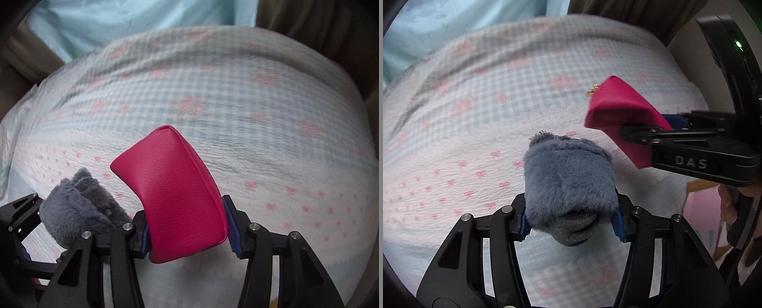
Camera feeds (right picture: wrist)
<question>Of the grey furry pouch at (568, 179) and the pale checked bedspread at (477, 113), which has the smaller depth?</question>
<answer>The grey furry pouch.</answer>
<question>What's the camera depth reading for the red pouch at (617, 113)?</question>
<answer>Approximately 124 millimeters.</answer>
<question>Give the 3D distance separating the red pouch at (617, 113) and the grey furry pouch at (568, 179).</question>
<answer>Approximately 77 millimeters.</answer>
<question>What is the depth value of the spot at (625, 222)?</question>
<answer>Approximately 72 millimeters.</answer>
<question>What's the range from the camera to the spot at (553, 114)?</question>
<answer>Approximately 248 millimeters.</answer>
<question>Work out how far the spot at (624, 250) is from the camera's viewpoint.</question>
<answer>Approximately 185 millimeters.</answer>
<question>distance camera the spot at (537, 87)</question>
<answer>Approximately 259 millimeters.</answer>
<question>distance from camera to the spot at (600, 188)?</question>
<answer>Approximately 81 millimeters.</answer>
